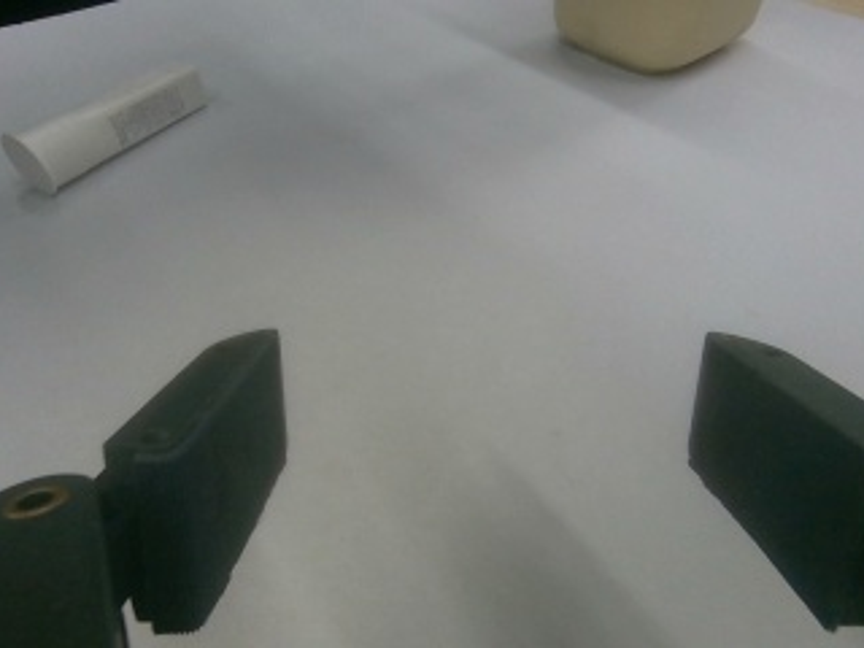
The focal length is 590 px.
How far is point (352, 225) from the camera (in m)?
0.222
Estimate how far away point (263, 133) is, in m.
0.271
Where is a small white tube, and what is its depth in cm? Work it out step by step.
Location: (68, 144)
Endpoints: (19, 169), (203, 92)
Span in pixels = sqrt((203 - 19)**2 + (169 - 92)**2) = 199 px
Real span ~ 8.9 cm
Depth = focal length * real span / span in pixels = 590 * 8.9 / 199 = 26.4 cm
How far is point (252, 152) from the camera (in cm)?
26.0
